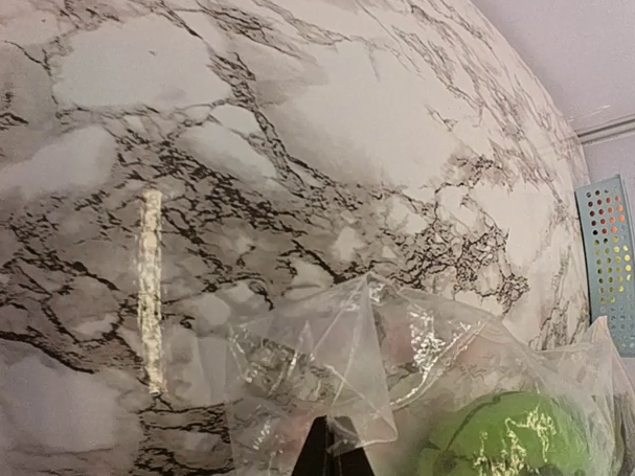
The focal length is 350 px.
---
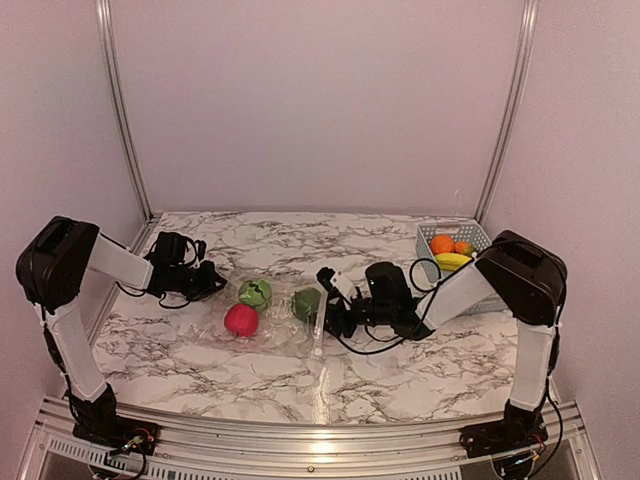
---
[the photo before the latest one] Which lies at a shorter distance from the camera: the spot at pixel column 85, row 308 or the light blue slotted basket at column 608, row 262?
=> It looks like the spot at pixel column 85, row 308 is nearer.
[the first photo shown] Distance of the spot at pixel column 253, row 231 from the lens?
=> About 111 millimeters.
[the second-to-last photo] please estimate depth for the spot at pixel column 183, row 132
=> The camera is 102 millimeters from the spot at pixel column 183, row 132.
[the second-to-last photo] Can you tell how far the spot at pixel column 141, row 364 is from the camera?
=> I'd estimate 83 millimeters.
